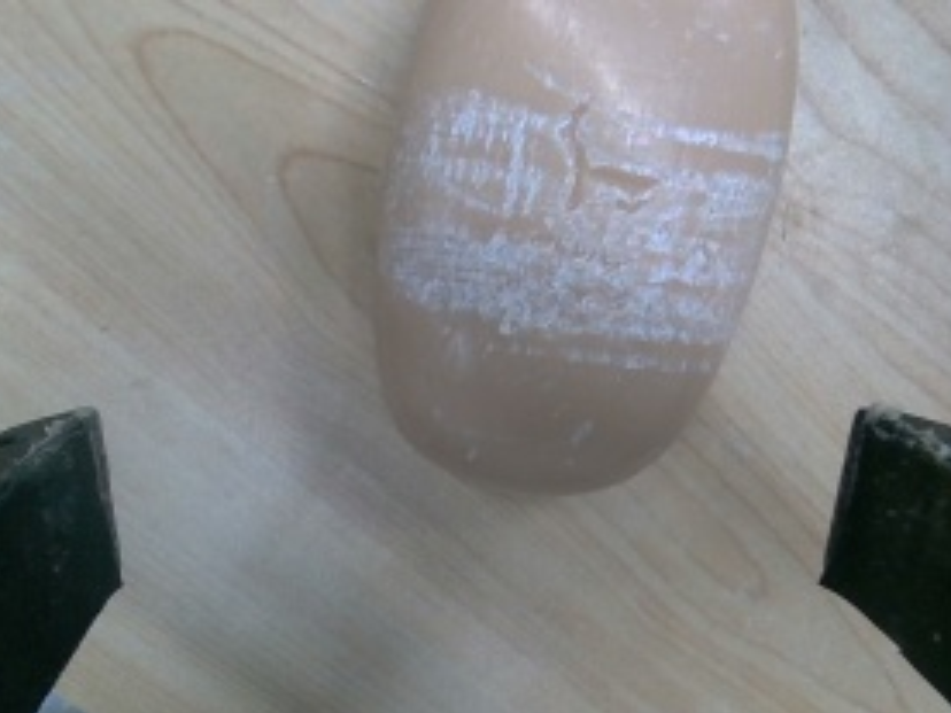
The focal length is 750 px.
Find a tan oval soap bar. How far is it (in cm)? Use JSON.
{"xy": [590, 156], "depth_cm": 10.0}
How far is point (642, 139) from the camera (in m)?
0.099
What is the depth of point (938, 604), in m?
0.074
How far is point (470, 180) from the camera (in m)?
0.103
